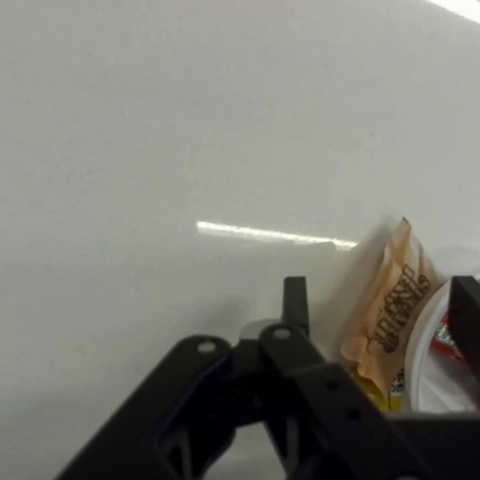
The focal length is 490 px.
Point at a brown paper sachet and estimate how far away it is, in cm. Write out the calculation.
Location: (406, 284)
Edges: (361, 375), (422, 248)
Size in pixels = sqrt((422 - 361)^2 + (375 - 248)^2) = 141 px
True size ≈ 5.7 cm
Depth = focal length * true size / size in pixels = 490 * 5.7 / 141 = 19.8 cm
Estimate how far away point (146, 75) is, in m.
0.151
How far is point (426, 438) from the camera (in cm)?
8.8
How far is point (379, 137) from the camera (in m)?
0.191
